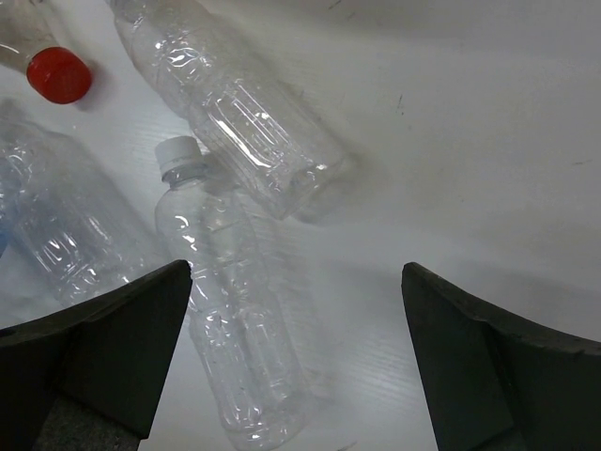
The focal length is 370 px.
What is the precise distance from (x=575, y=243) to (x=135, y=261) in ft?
1.05

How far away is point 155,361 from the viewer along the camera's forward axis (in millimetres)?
117

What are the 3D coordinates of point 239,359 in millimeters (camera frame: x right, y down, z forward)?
(-47, 92, 248)

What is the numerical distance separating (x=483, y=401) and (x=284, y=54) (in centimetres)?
25.4

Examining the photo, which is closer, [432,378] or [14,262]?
[432,378]

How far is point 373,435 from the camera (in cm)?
26.9

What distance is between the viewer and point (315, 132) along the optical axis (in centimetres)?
26.2

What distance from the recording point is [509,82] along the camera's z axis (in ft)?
0.79

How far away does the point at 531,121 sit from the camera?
23.9 cm

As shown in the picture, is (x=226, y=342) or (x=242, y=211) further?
(x=242, y=211)

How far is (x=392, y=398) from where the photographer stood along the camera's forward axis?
0.870ft

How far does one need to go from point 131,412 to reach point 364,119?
0.22 m

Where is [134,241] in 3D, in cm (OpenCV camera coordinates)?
(-14.1, 1.5, 29.7)

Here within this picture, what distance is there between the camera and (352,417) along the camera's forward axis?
0.890 ft

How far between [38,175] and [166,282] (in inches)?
9.92

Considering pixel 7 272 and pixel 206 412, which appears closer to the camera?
pixel 206 412

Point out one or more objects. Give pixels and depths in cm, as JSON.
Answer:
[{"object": "ribbed bottle", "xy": [61, 236], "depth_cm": 29.8}, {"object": "red-capped bottle", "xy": [56, 74], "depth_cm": 26.8}]

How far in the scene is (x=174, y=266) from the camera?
0.14m
